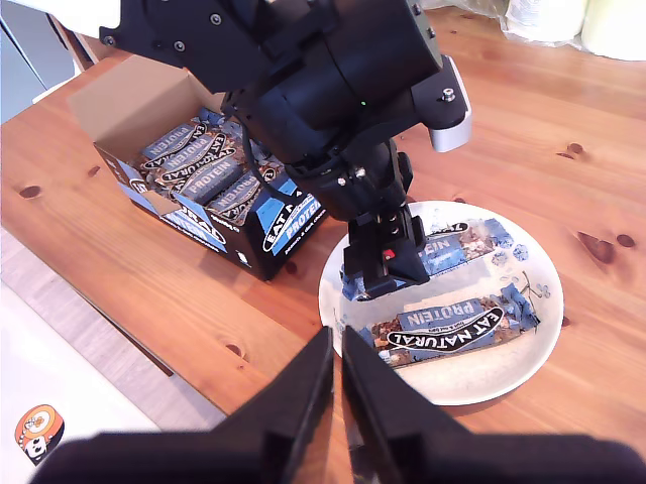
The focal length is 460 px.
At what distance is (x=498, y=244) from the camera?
0.411 metres

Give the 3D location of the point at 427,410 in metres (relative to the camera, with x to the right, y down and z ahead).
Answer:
(0.018, 0.031, 0.085)

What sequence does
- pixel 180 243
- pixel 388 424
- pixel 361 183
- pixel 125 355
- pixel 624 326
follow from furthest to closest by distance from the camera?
pixel 125 355 > pixel 180 243 > pixel 624 326 > pixel 361 183 > pixel 388 424

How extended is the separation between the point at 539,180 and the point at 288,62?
35.0 cm

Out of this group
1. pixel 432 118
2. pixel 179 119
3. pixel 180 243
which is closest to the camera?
pixel 432 118

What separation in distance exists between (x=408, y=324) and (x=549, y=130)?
31.4 cm

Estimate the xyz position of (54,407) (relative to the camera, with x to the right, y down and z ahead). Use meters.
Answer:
(-0.227, 0.135, 0.377)

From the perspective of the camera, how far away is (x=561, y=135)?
51.8 centimetres

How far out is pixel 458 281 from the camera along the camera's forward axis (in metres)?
0.409

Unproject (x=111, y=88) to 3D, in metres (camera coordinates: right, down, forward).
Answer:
(-0.242, -0.173, 0.509)

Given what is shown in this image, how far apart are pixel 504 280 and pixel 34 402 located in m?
0.412

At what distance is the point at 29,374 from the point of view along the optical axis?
40.5 cm

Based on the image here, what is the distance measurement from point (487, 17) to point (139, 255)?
60.8 cm

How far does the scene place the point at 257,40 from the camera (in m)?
0.215

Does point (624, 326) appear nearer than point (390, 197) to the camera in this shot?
No

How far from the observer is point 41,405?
38.0 centimetres

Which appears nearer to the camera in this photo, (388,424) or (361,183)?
(388,424)

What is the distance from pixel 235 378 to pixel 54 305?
4.262 ft

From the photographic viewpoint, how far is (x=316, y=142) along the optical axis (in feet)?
0.853

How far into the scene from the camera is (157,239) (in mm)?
513

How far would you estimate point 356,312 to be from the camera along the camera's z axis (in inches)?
15.77

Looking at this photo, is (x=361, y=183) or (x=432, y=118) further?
(x=361, y=183)

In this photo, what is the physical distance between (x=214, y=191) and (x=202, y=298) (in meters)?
0.124
